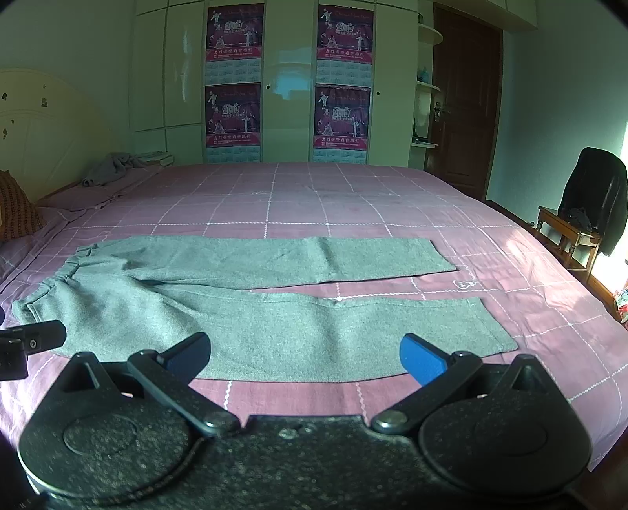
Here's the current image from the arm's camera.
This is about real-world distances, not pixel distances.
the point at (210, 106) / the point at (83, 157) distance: 946 mm.
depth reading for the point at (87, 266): 512 mm.
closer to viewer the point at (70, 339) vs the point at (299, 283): The point at (70, 339).
